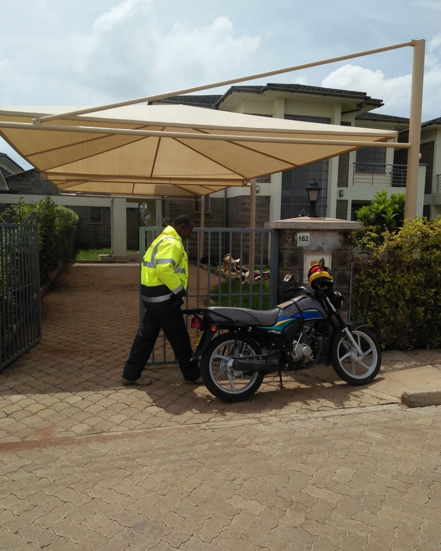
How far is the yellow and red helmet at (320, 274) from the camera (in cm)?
477.3
